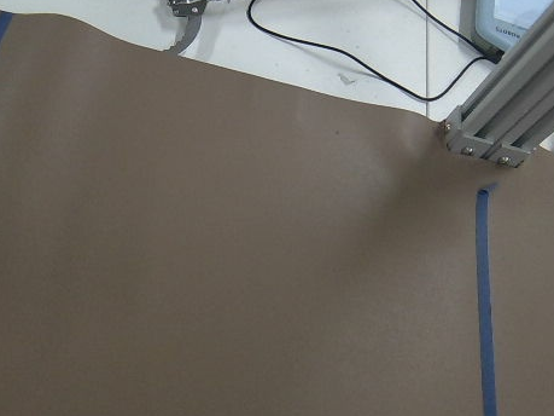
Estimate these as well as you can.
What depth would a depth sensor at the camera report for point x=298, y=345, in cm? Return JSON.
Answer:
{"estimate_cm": 36.9}
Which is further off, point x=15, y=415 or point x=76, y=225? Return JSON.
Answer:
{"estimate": "point x=76, y=225"}
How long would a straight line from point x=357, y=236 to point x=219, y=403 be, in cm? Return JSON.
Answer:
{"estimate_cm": 15.9}
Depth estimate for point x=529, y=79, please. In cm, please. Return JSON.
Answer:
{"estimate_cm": 40.2}
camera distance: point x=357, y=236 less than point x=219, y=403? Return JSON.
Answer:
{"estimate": false}
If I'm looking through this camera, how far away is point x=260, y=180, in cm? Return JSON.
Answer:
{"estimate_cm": 42.2}
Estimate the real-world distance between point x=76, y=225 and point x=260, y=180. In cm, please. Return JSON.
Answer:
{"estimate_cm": 13.6}
